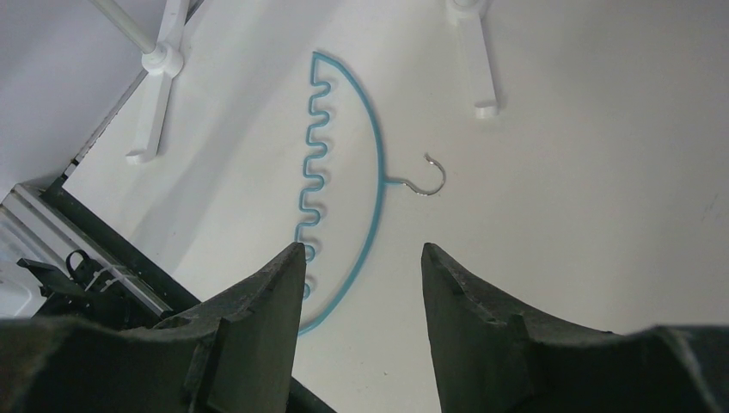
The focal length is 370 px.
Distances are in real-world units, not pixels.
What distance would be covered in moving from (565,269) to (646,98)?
24.3 centimetres

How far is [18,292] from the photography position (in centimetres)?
35.7

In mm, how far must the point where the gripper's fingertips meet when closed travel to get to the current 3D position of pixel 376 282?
324

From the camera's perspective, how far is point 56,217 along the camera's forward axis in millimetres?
581

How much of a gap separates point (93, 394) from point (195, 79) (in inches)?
25.85

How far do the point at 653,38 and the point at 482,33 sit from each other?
217 mm

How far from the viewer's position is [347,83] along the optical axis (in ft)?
1.784

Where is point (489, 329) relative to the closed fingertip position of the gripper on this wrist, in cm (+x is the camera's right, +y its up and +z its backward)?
(2.5, -0.7, 7.9)

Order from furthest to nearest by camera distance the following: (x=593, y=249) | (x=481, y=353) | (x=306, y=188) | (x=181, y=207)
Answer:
(x=181, y=207) > (x=306, y=188) > (x=593, y=249) > (x=481, y=353)

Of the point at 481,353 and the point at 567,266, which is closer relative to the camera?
the point at 481,353

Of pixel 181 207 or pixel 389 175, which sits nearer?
pixel 389 175

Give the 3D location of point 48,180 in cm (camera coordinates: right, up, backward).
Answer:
(-56.5, 4.7, -64.9)

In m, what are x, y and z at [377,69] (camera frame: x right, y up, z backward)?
(0.015, 0.201, -0.541)

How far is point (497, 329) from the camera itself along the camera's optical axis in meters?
0.068

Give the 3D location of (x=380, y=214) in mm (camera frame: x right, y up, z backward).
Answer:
(17, -10, -484)

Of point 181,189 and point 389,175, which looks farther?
point 181,189

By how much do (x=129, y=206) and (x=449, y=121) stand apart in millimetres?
492

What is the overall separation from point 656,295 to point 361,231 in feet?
1.122

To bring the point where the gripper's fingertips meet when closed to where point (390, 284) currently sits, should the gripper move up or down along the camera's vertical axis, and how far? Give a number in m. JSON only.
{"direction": "down", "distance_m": 0.079}

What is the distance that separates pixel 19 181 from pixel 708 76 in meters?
1.028

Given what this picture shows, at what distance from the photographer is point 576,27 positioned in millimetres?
501

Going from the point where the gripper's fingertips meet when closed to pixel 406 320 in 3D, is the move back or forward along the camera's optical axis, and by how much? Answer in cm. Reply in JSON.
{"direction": "forward", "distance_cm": 29.6}

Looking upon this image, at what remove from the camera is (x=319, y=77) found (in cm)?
55.6

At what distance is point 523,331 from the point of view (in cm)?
6.6

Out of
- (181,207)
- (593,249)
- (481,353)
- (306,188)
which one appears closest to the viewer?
(481,353)

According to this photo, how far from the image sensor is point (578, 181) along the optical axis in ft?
1.475

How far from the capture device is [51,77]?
1.899 ft
